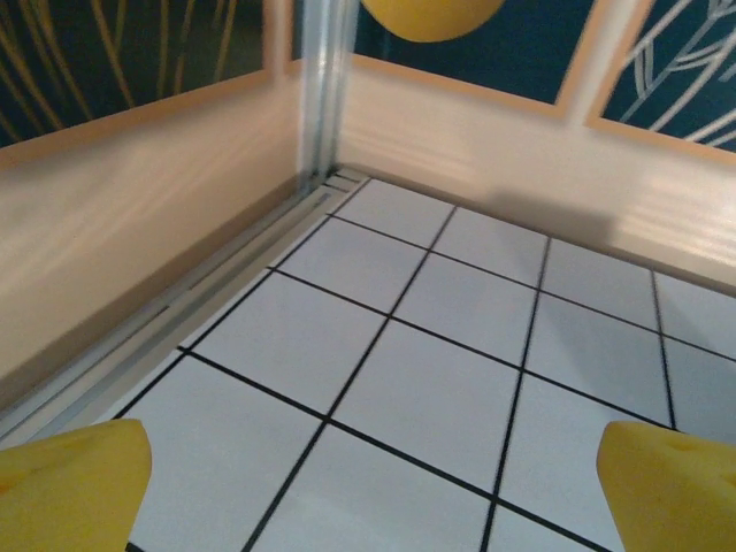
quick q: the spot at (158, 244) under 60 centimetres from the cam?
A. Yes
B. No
A. Yes
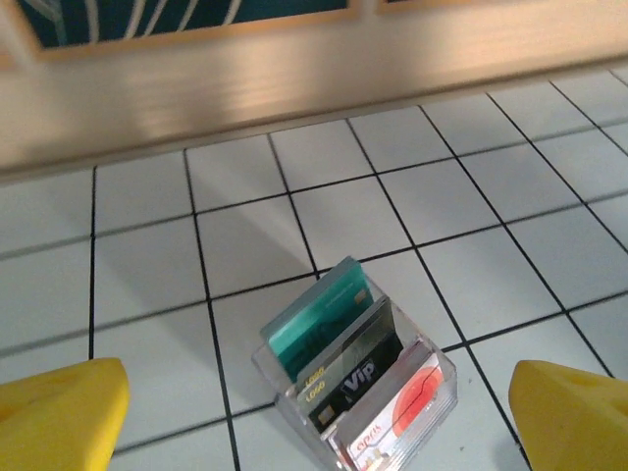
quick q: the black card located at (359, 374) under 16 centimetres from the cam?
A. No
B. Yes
A. No
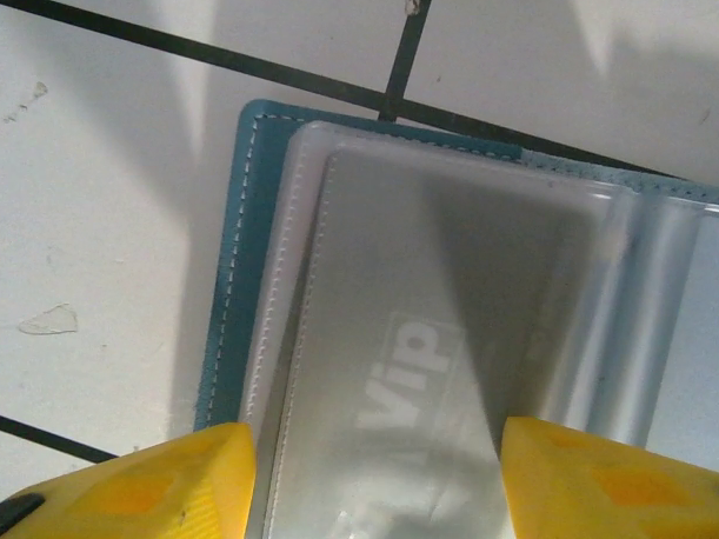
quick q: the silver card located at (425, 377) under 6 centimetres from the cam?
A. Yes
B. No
B. No
